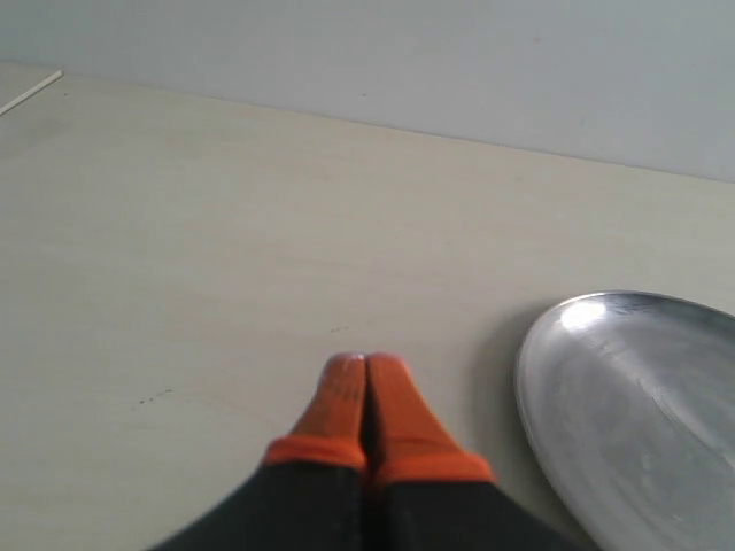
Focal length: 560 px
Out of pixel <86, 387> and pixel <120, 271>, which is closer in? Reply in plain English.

Pixel <86, 387>, by the look of it.

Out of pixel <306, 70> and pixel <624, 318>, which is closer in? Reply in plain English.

Pixel <624, 318>, by the look of it.

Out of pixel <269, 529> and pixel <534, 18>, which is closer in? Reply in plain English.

Pixel <269, 529>, by the look of it.

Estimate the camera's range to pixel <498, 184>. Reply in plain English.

I'd say 586 mm.

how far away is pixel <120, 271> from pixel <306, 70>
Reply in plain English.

Best guess: 335 mm.

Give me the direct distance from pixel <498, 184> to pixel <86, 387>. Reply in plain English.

My estimate is 424 mm.

